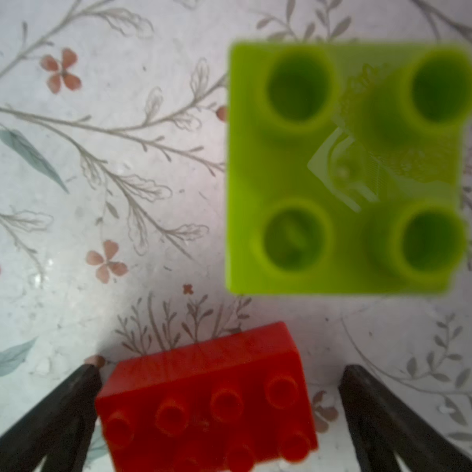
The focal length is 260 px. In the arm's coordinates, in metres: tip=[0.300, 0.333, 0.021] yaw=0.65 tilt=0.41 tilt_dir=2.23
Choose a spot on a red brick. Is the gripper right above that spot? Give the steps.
Red brick: at (206, 404)
Where the gripper would land: (222, 381)
Error right in the picture ≈ -0.005 m
Error up in the picture ≈ 0.001 m
Picture right, in the arm's axes = (cos(yaw), sin(yaw)) = (cos(0.65), sin(0.65)) = (0.796, 0.605)
Picture up, in the arm's axes = (-sin(yaw), cos(yaw)) = (-0.605, 0.796)
Move = error right × picture right + error up × picture up = -0.005 × (0.796, 0.605) + 0.001 × (-0.605, 0.796) = (-0.005, -0.002) m
Target = tip + move = (0.300, 0.333) + (-0.005, -0.002) = (0.295, 0.331) m
Distance to move = √((-0.005)² + (-0.002)²) = 0.005 m
Lined up (within 0.02 m)? 0.005 < 0.02, so yes
